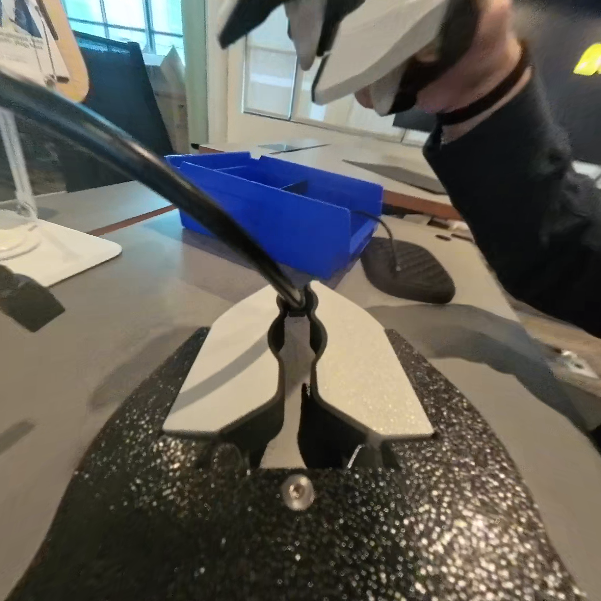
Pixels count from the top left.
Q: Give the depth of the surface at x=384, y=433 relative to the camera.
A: 6.3 centimeters.
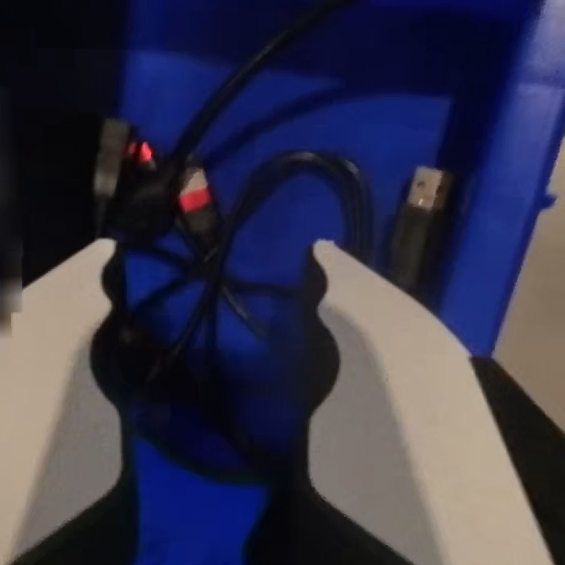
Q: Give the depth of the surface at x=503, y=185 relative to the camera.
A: 15.4 centimeters.
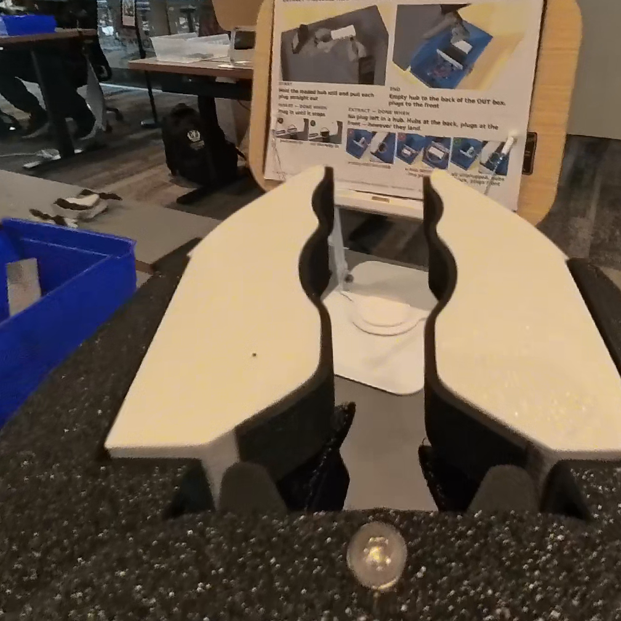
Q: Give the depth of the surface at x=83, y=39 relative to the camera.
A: 321.9 centimeters.
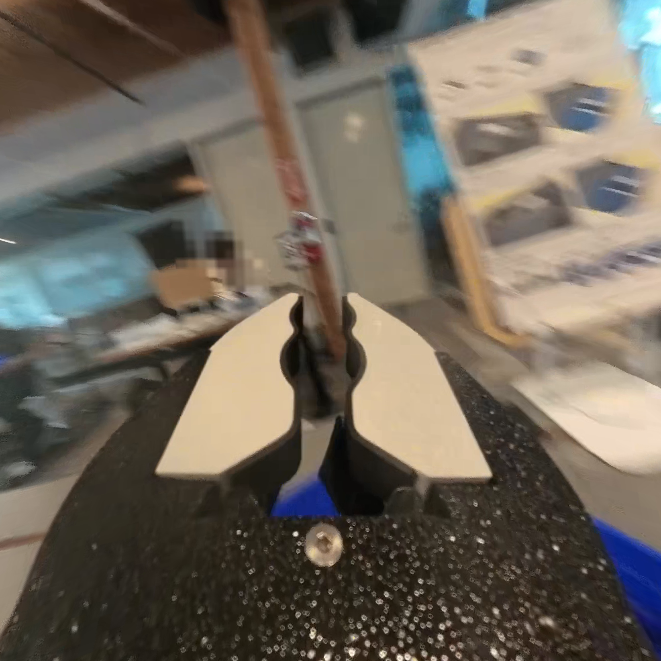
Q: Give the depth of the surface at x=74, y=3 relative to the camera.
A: 255.8 centimeters.
